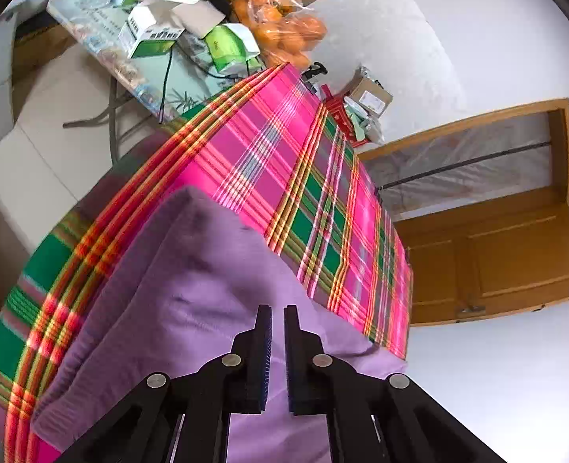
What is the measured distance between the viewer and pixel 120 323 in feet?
0.41

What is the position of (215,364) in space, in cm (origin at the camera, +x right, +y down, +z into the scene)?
(-2.4, 4.6, 7.3)

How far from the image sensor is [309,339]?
90 mm

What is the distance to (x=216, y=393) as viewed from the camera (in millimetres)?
59

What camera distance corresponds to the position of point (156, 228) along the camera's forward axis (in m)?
0.16

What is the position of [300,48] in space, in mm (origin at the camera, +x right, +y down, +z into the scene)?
(47, -518, 547)

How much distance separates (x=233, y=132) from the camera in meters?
0.27

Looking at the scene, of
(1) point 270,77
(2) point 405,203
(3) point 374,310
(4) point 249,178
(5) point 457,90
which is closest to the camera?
(4) point 249,178

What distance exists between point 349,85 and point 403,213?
126.1 cm

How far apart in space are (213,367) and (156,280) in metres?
0.10

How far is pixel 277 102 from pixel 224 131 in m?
0.15

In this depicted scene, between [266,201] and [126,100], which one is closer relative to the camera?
[266,201]

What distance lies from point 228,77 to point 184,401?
57.6cm

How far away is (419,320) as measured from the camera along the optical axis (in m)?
1.22

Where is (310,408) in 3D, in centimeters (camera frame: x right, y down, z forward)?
(0.8, 5.5, 6.2)

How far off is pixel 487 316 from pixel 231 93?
1.49 m

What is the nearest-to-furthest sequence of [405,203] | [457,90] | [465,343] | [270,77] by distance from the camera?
1. [270,77]
2. [457,90]
3. [465,343]
4. [405,203]

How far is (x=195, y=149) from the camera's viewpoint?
0.22 m

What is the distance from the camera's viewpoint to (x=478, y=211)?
1.50m

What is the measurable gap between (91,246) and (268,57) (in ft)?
2.12

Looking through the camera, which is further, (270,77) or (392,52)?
(392,52)

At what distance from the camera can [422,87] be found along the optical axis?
3.331 feet

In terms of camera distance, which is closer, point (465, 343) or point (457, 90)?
point (457, 90)
